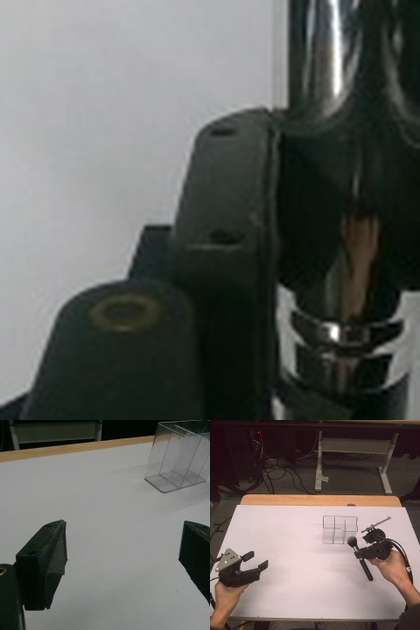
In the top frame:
What's the camera's distance to the point at [351, 122]?
Answer:
0.091 metres
Which one is more distant from the lens: the makeup brush @ [371, 48] or the point at [36, 41]?
Answer:
the point at [36, 41]
is the point at [313, 220] closer than 0.12 metres to the camera
True or false?
Answer:
true
What's the camera depth reading for the point at [134, 398]?
Answer:
0.064 metres
Of the point at [146, 184] and the point at [406, 273], which is a longer way from the camera?
Answer:
the point at [146, 184]
